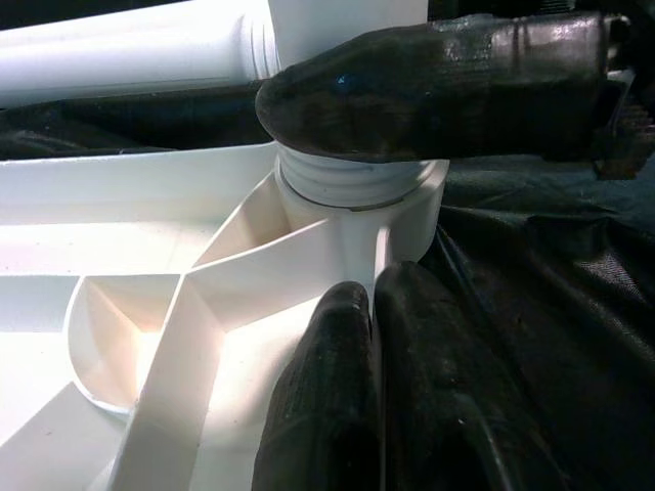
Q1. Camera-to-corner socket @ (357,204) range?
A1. 12.2 cm

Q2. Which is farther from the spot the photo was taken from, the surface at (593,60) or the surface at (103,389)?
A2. The surface at (103,389)

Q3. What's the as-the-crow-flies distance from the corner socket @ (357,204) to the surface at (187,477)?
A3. 8.6 cm

